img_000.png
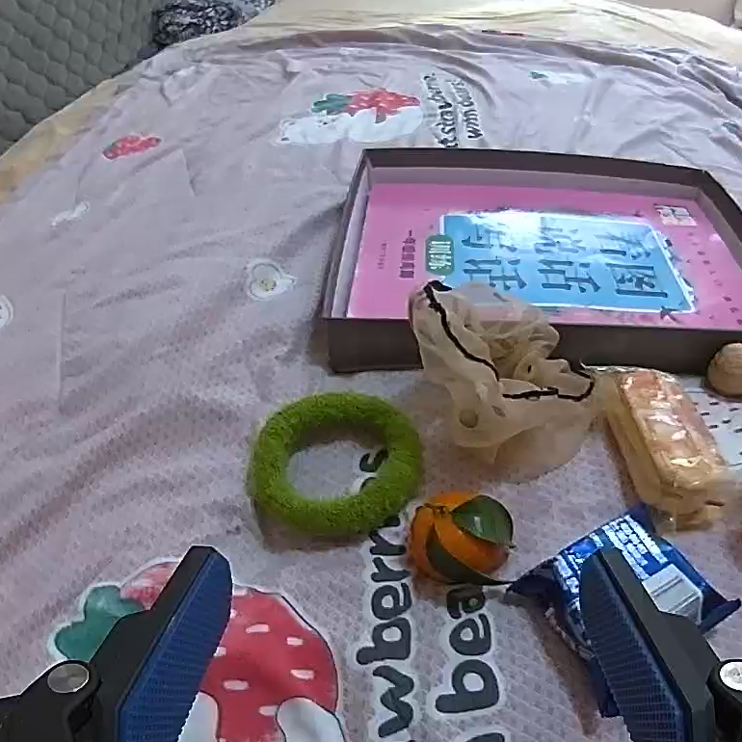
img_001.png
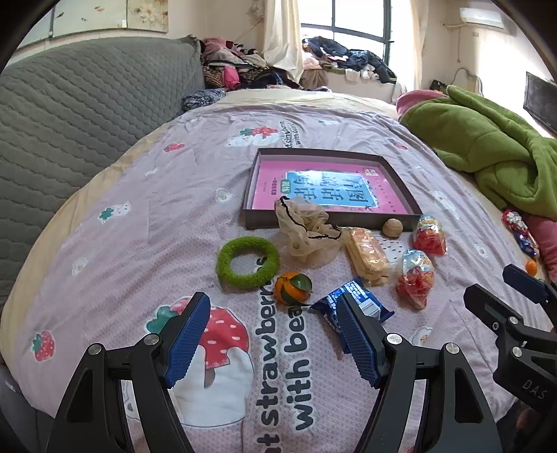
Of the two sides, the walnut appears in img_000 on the right.
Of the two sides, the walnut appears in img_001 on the right.
